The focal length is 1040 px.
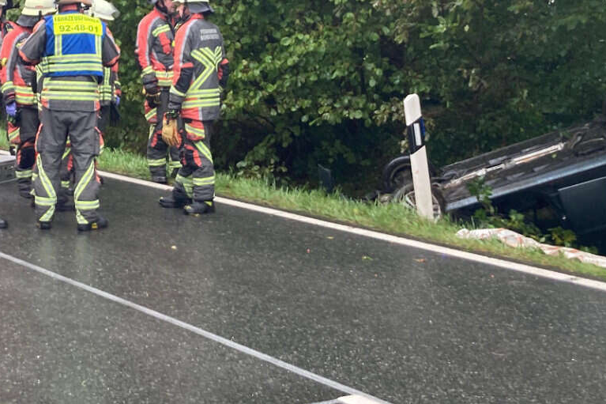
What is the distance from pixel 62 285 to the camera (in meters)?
6.53

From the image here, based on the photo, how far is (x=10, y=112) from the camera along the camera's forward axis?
34.7ft

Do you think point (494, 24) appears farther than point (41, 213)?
Yes

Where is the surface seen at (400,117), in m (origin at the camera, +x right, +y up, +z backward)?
(1.34, 1.17, -14.27)

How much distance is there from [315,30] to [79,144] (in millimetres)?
6898

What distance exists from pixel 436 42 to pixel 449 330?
925cm

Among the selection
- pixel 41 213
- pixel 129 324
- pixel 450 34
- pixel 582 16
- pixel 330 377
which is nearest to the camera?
pixel 330 377

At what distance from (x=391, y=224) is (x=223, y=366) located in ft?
12.1

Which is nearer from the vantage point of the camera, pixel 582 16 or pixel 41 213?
pixel 41 213

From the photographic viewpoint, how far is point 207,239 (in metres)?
7.95

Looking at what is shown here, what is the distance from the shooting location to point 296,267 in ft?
23.0

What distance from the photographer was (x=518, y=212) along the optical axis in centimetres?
934

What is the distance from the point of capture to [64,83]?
8.33m

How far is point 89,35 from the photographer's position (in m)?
8.29

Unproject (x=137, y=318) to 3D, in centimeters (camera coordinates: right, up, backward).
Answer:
(-91, -64, -582)

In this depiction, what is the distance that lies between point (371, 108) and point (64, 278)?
8.43 metres

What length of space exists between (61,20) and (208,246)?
2181 millimetres

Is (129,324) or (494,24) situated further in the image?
(494,24)

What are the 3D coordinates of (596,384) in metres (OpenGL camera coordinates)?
(1.34, -0.83, -4.70)

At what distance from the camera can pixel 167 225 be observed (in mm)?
8504

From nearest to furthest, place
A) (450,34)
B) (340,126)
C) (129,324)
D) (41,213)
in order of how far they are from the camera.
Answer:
(129,324), (41,213), (450,34), (340,126)

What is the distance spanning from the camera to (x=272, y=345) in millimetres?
5312

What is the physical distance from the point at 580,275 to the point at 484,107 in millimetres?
8237
